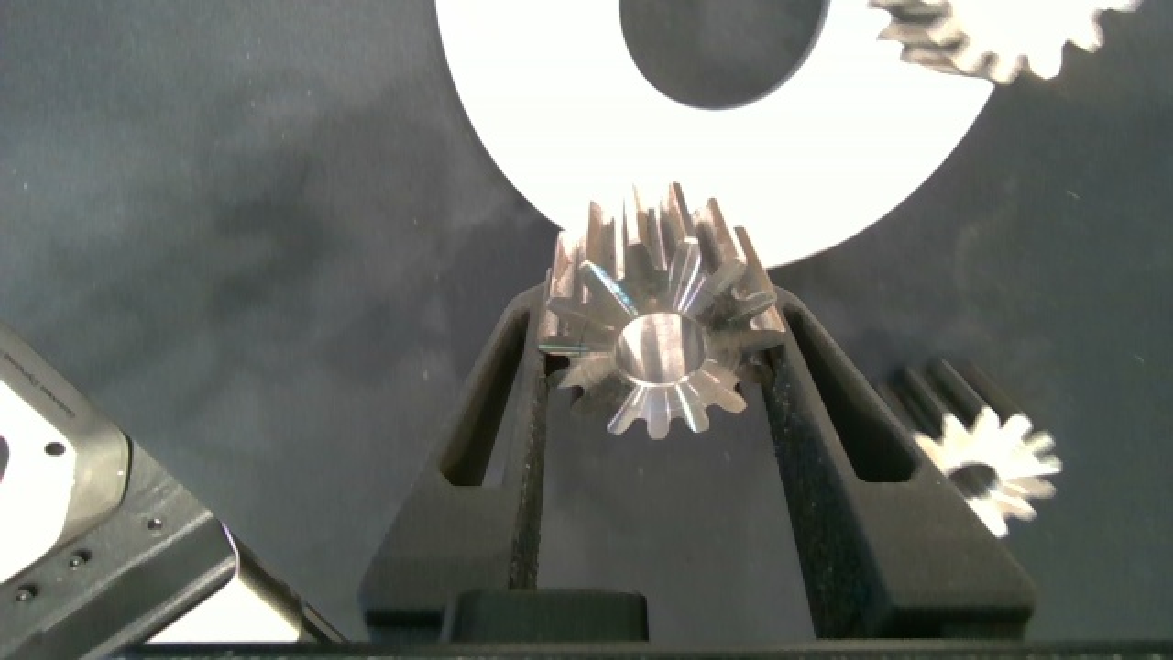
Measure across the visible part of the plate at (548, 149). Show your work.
Real size ≈ 12.5 cm
Edge pixels: (477, 133), (964, 133)
Size in pixels = 964 - 477 = 487 px
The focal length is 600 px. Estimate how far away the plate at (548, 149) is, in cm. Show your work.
Distance from the camera = focal length · real size / size in pixels = 600 · 12.5 / 487 = 15.4 cm
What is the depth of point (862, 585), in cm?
6.8
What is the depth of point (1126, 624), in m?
0.234
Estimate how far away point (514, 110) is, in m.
0.152
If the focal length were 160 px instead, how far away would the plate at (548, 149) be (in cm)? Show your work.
Distance from the camera = focal length · real size / size in pixels = 160 · 12.5 / 487 = 4.1 cm
